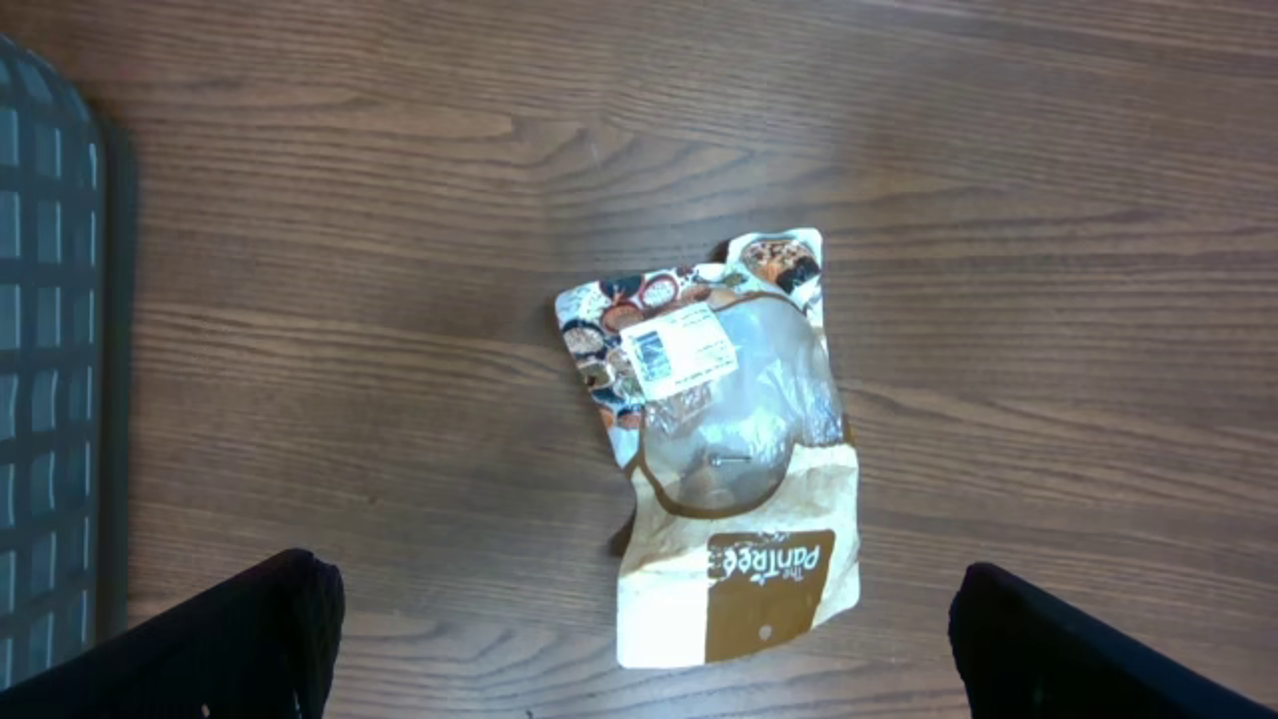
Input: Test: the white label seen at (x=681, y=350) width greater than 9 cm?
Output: No.
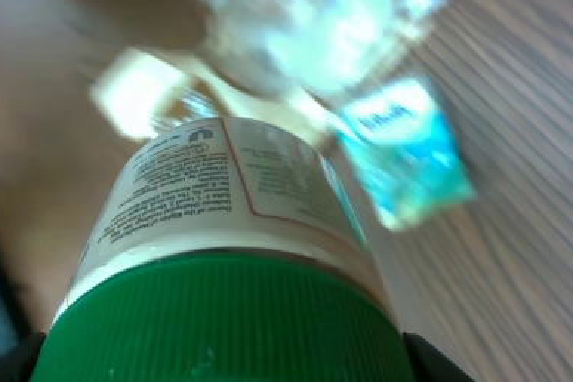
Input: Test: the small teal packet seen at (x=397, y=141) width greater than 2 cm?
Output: Yes.
